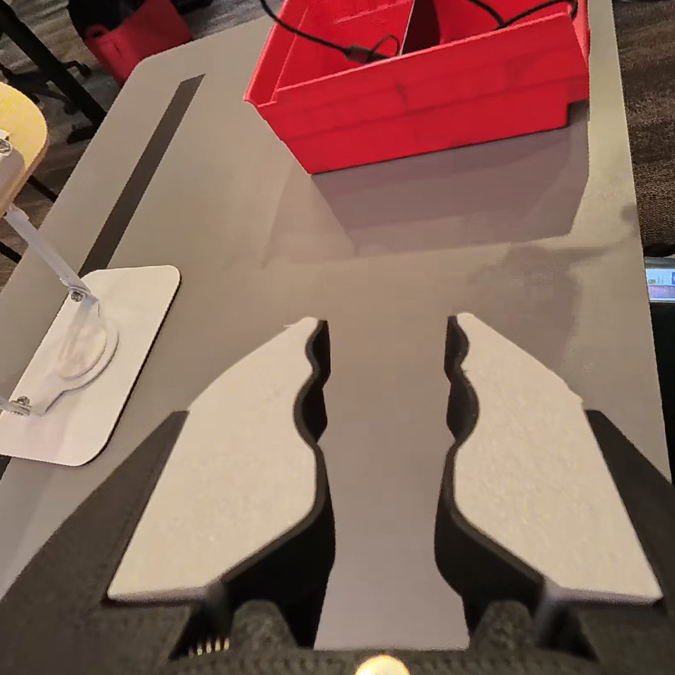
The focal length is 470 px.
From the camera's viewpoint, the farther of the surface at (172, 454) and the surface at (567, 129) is the surface at (567, 129).
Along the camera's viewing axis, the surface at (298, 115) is 459 millimetres out.
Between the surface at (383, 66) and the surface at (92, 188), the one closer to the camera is the surface at (383, 66).
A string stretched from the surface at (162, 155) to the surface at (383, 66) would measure 414 millimetres.
